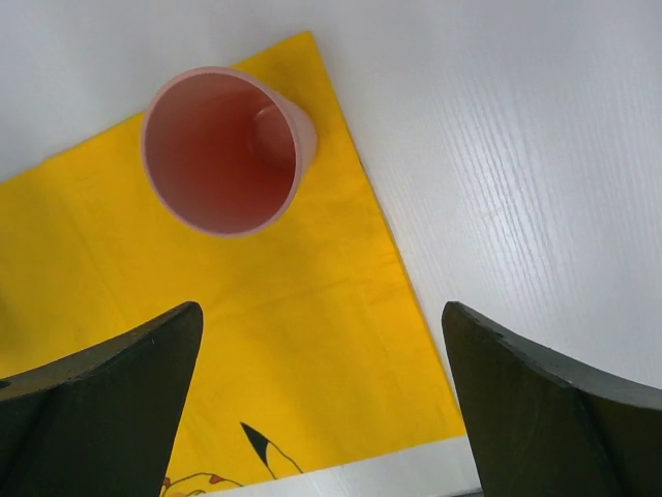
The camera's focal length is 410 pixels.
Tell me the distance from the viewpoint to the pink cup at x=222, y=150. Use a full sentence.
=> Along the camera's viewing axis, the pink cup at x=222, y=150 is 289mm out.
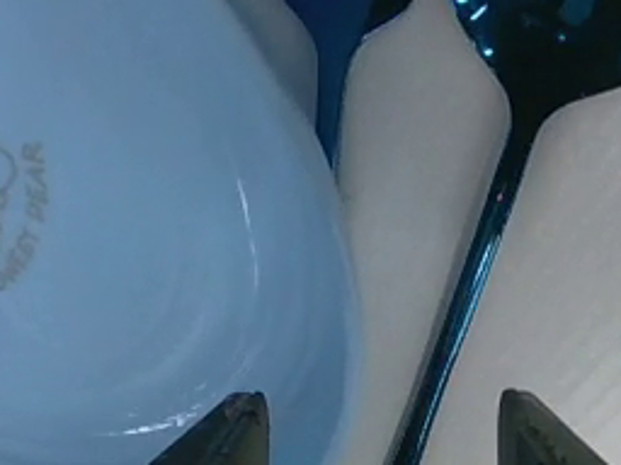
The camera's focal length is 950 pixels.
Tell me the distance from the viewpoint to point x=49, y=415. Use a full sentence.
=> Along the camera's viewing axis, point x=49, y=415 is 248mm out.
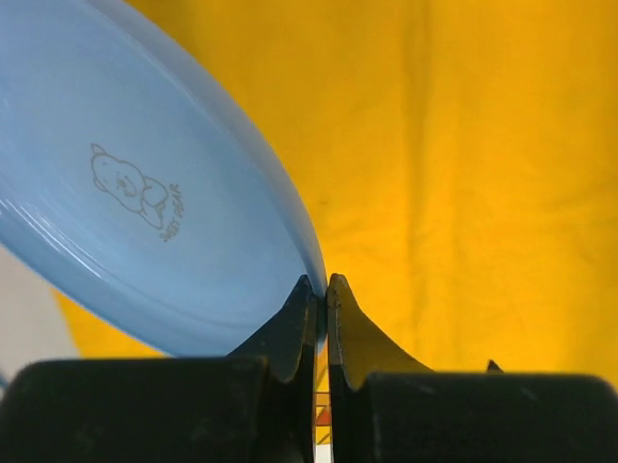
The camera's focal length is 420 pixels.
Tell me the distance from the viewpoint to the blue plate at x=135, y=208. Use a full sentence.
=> Along the camera's viewing axis, the blue plate at x=135, y=208 is 171mm out.
